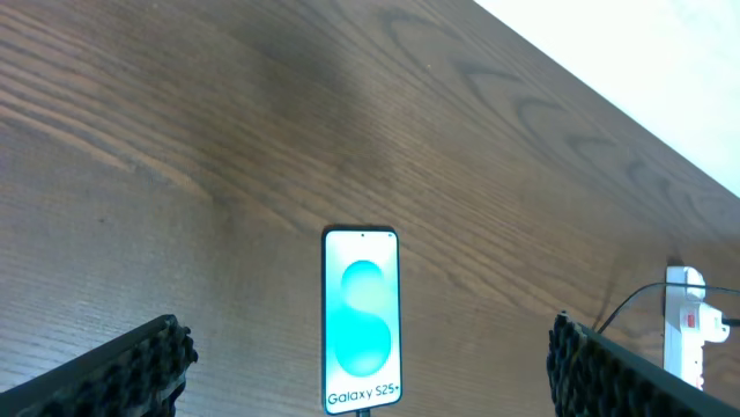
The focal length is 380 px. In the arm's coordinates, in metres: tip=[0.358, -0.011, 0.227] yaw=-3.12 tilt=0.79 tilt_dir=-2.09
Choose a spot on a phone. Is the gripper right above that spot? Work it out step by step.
Phone: pixel (361, 285)
Going straight down, the gripper lands at: (237, 301)
Offset right in the image ≈ 0.105 m
Offset up in the image ≈ 0.014 m
Image right, in the arm's axes = (cos(yaw), sin(yaw)) = (cos(-3.12), sin(-3.12)) = (-1.000, -0.022)
Image up, in the arm's axes = (-sin(yaw), cos(yaw)) = (0.022, -1.000)
Move = offset right * image right + offset up * image up = 0.105 * (-1.000, -0.022) + 0.014 * (0.022, -1.000) = (-0.105, -0.016) m
New position = tip + move = (0.358, -0.011) + (-0.105, -0.016) = (0.253, -0.027) m
Distance to move = sqrt((-0.105)^2 + (-0.016)^2) = 0.106 m
Lined up (within 0.02 m)? 0.106 >= 0.02, so no
